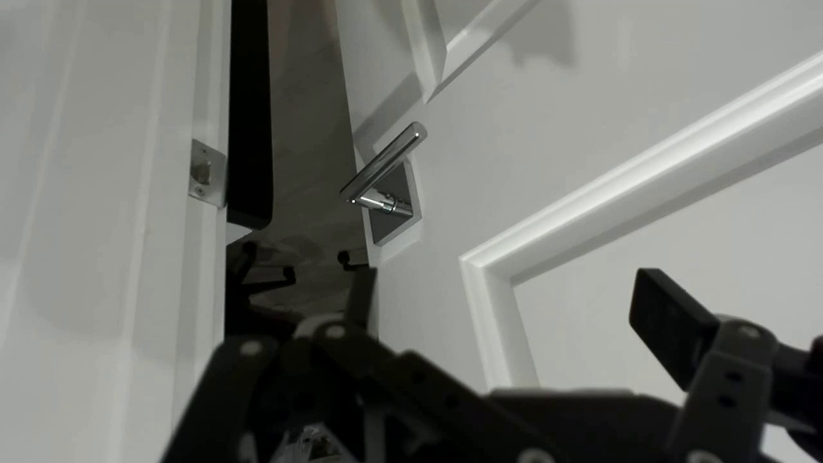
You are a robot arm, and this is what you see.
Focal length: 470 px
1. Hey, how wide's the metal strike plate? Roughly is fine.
3 cm
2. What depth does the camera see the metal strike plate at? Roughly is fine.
40 cm
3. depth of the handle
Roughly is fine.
43 cm
